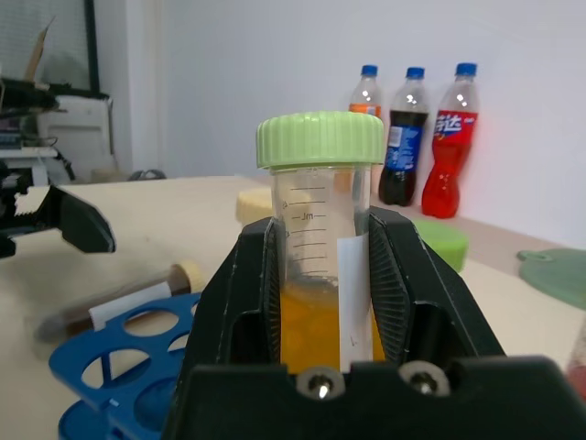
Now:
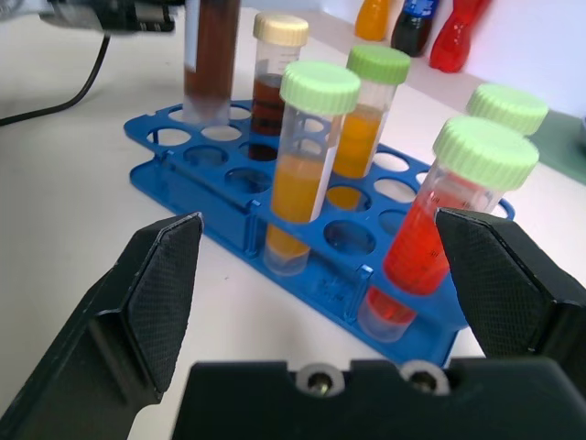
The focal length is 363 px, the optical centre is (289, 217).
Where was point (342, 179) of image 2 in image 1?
hidden
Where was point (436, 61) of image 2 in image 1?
[428, 209]
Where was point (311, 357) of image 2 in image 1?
out of view
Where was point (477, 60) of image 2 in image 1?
[470, 205]
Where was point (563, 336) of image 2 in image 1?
on the gripper
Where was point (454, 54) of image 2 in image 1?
[446, 201]
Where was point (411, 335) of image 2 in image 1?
out of view
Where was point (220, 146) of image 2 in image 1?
hidden
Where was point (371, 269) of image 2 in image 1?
out of view
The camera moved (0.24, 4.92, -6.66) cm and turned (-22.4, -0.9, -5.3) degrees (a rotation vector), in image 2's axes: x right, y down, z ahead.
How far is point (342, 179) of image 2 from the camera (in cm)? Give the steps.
Same point in image 1: hidden, so can't triangulate
Depth by eye ≈ 23.9 cm
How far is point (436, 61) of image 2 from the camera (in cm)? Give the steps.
Same point in image 1: (428, 209)
Lens distortion: small
Corrected for the turn = (428, 209) rotated by (22.4, 0.9, 5.3) degrees = (454, 73)
Parallax in x = 454 - 436 = 18 px
Pixels from centre = 454 - 289 = 165 px
Depth = (focal length × move right - pixels from centre × move ahead) / parallax = (363 × 0.24 - 165 × (-6.66)) / 18 = (87.12 - (-1098.9)) / 18 = 1186.02 / 18 = 65.9 cm
